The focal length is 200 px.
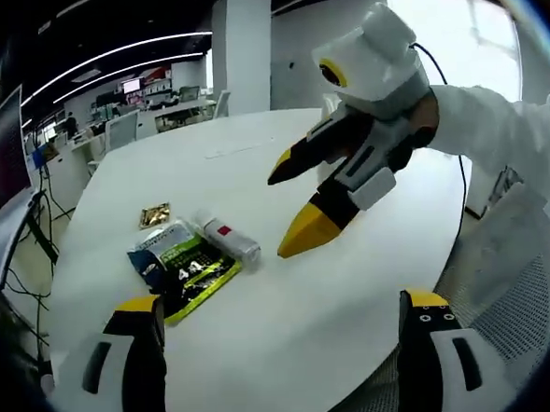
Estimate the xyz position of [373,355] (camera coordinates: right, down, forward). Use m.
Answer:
(0.097, 0.151, 0.138)

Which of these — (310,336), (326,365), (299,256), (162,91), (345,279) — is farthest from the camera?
(162,91)

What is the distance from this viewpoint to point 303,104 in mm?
3062

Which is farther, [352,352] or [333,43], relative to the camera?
[352,352]

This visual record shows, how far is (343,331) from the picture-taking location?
167 millimetres

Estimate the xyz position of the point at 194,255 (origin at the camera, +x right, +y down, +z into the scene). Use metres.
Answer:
(-0.111, 0.069, 0.252)

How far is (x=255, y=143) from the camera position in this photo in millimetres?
628

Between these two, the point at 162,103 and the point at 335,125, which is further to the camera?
the point at 162,103

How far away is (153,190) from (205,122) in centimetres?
71.4

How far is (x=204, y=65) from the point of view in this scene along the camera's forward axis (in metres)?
4.221

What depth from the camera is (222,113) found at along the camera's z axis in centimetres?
188.6

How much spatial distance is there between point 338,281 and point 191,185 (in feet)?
1.164

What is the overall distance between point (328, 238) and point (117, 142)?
6.072 feet

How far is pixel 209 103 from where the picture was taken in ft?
7.359

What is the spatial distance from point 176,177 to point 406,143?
0.473m

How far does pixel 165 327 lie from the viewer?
0.540 feet

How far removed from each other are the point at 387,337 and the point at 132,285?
0.319 metres

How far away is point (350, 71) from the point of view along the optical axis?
9.6 cm

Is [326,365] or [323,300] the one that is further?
[323,300]

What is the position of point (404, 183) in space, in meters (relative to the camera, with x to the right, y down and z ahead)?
(0.324, -0.057, 0.417)

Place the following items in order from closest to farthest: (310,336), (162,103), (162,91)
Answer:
(310,336)
(162,103)
(162,91)

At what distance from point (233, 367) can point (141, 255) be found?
0.207 m

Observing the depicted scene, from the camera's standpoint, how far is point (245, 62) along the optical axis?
2342 millimetres
